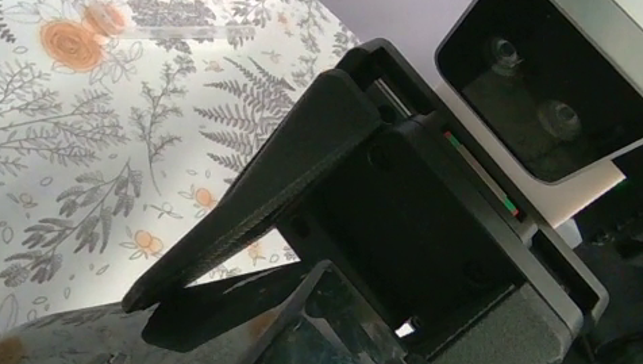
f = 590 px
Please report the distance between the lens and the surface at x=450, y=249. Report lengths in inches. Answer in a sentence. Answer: The picture puts the surface at x=450, y=249 at a depth of 6.4 inches.
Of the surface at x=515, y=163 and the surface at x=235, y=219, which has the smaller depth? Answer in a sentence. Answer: Looking at the surface at x=515, y=163 and the surface at x=235, y=219, the camera sits closer to the surface at x=235, y=219.
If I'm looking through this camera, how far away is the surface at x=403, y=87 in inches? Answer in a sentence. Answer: The z-distance from the camera to the surface at x=403, y=87 is 6.9 inches.
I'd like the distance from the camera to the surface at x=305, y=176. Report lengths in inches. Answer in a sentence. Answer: The surface at x=305, y=176 has a depth from the camera of 5.8 inches.
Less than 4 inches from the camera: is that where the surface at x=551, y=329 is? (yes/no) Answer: No
